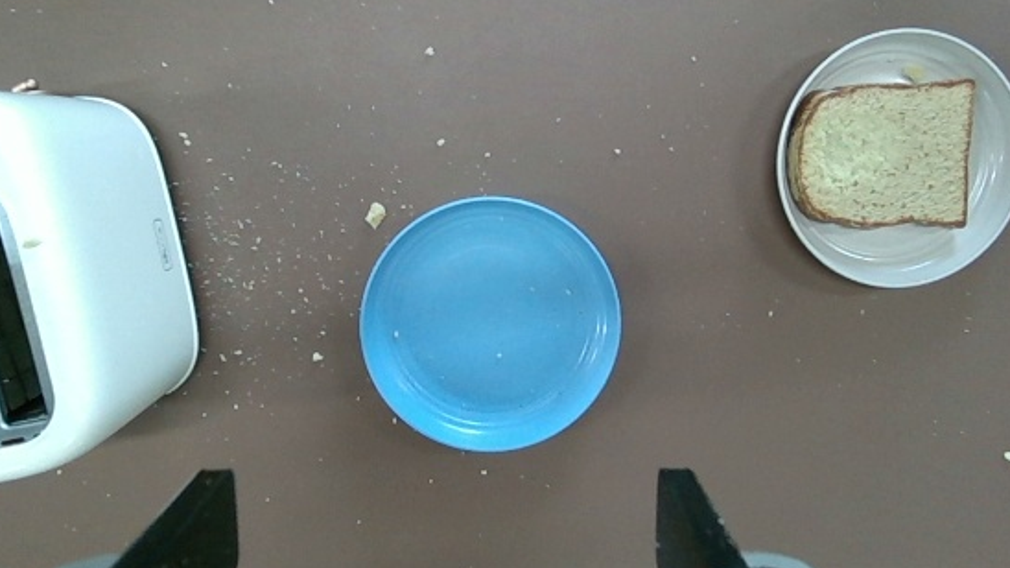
Someone directly behind the camera, looking where it looks, wants to face the white toaster. Should they turn right or left?
1. right
2. left
Answer: 2
Poking the white toaster so it moves away from the image's vertical centre line: left or right side?
1. left
2. right
Answer: 2
